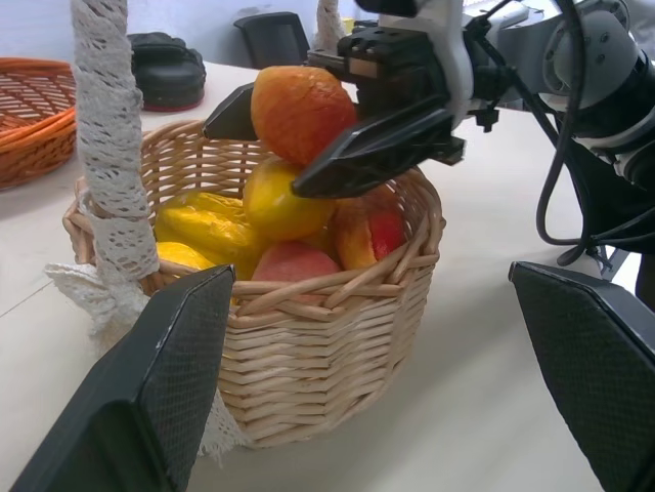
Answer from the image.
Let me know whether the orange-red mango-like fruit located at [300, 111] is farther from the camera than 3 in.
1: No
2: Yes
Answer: 2
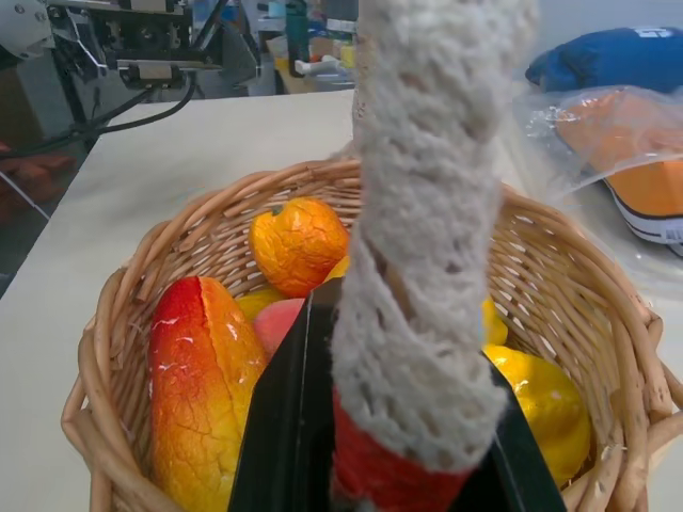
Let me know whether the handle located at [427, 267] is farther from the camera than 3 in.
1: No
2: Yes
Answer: 1
